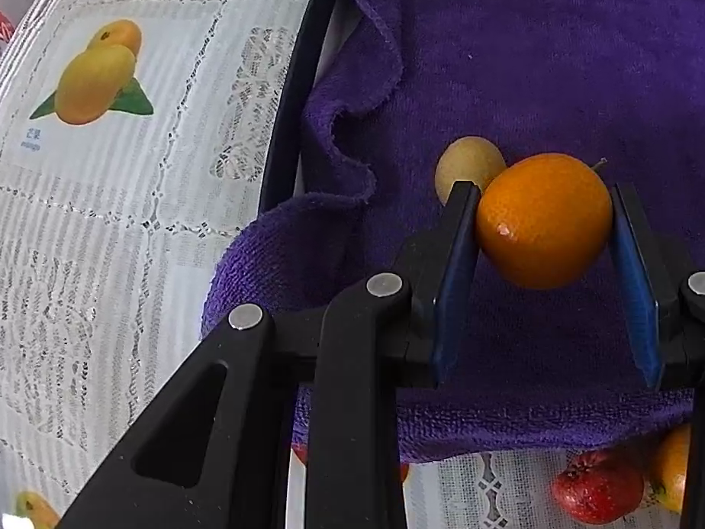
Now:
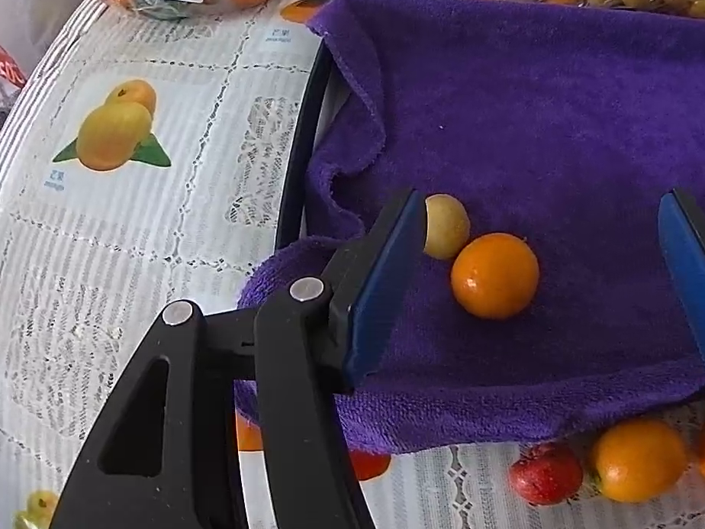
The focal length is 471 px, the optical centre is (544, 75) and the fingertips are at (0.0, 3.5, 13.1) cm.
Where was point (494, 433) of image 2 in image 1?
[538, 442]
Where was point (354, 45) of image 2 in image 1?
out of view
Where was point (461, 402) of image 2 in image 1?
[501, 416]
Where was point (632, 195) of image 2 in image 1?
[696, 139]
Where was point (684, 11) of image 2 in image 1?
out of view
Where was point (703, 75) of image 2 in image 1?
out of view
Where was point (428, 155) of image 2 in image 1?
[454, 90]
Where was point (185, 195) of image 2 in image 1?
[166, 146]
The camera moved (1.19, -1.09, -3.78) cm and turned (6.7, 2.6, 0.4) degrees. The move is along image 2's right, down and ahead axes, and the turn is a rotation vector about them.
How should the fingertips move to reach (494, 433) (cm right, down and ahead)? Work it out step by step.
In image 1: (538, 442)
Lens distortion: significant, but it mostly cancels in the depth
With the camera's turn undone = (538, 442) rotated by (-6.7, -2.6, -0.4) degrees = (518, 541)
Disparity in y = 541 - 433 = 108 px
Pixels from centre = 541 - 75 = 466 px
Depth = (focal length × move down - pixels from centre × move ahead) / disparity = (471 × (-1.09) - 466 × (-3.78)) / 108 = (-513.39 - (-1761.48)) / 108 = 1248.09 / 108 = 11.6 cm
Right of the camera ≈ -1.6 cm
Down from the camera ≈ 11.3 cm
From the fingertips = (right, down, depth) - fingertips = (-1.6, 11.3, 11.6) - (0.0, 3.5, 13.1) = (-1.6, 7.8, -1.5) cm
If I closed now, would that point be between the fingertips? no
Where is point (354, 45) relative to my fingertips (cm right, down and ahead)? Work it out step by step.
In image 1: out of view, so can't triangulate
Depth by eye ≈ 22.7 cm
Right of the camera ≈ -9.7 cm
Down from the camera ≈ -1.5 cm
From the fingertips = (right, down, depth) - fingertips = (-9.7, -1.5, 22.7) - (0.0, 3.5, 13.1) = (-9.7, -5.0, 9.6) cm
If I closed now, would that point be between the fingertips? no
